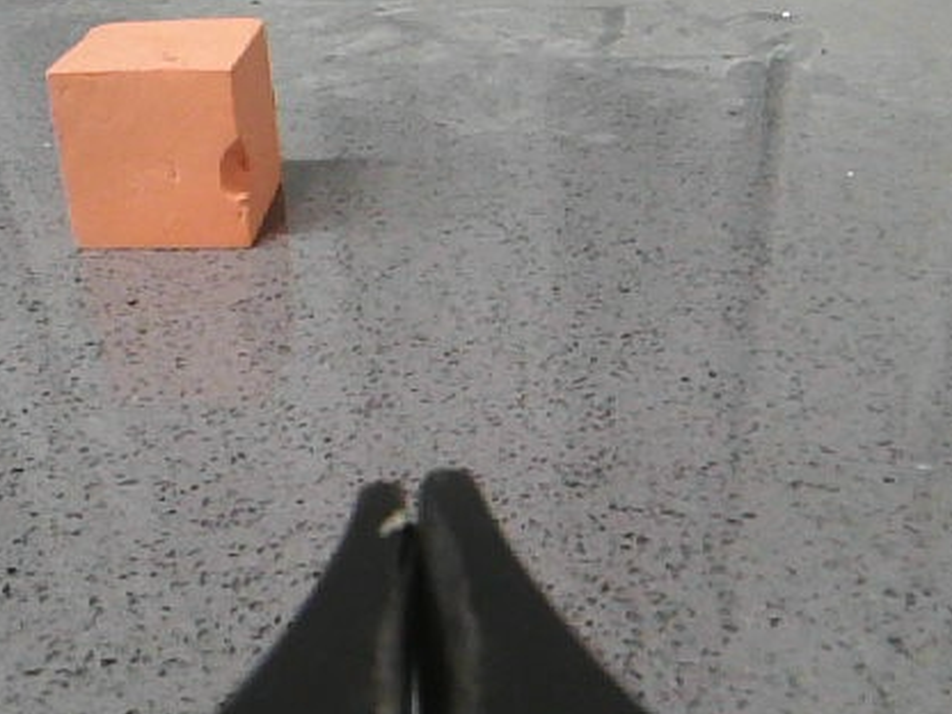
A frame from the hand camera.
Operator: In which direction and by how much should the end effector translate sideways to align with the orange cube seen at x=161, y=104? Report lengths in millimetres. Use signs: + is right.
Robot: -83
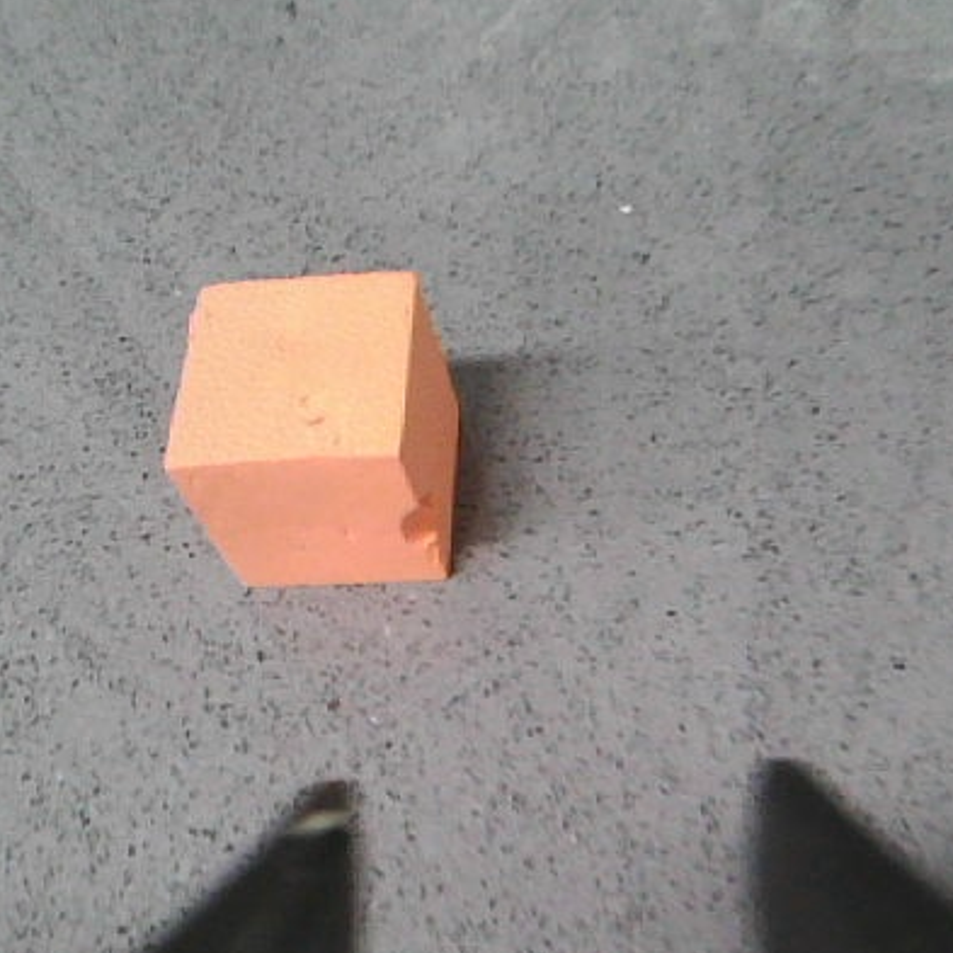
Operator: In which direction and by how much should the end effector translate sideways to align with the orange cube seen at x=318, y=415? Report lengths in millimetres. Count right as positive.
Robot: -61
